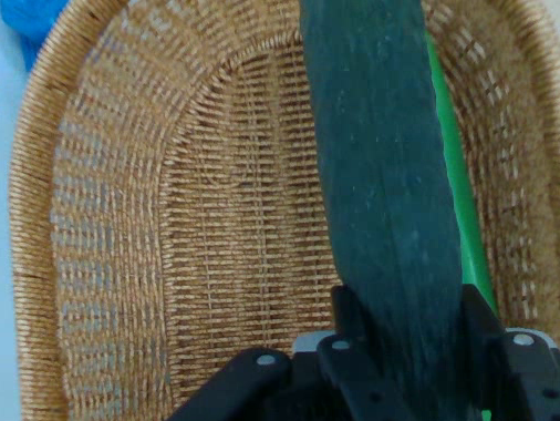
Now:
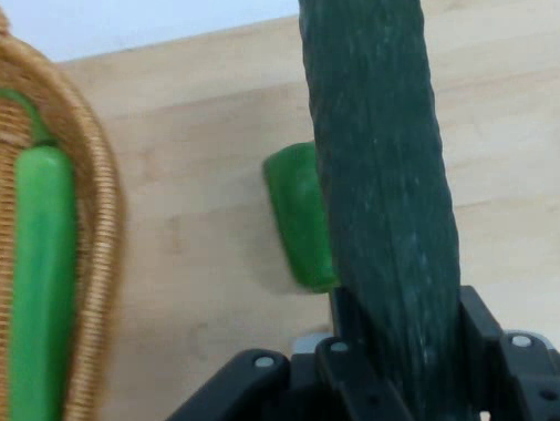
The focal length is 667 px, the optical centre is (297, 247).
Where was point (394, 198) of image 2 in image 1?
moved
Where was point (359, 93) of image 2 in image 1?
moved
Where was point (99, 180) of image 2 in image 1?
[526, 19]
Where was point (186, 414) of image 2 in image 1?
on the gripper
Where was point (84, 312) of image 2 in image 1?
[559, 189]
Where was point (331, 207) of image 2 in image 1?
moved
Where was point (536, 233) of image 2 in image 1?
out of view
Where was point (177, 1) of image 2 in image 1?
out of view
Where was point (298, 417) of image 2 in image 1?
moved
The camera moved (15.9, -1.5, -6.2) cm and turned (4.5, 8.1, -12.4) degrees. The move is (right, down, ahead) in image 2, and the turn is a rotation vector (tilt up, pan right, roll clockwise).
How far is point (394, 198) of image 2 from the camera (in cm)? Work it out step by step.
In image 1: it moved, so can't triangulate
Depth ≈ 17.5 cm
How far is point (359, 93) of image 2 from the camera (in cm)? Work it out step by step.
In image 1: it moved, so can't triangulate
Depth ≈ 18.0 cm
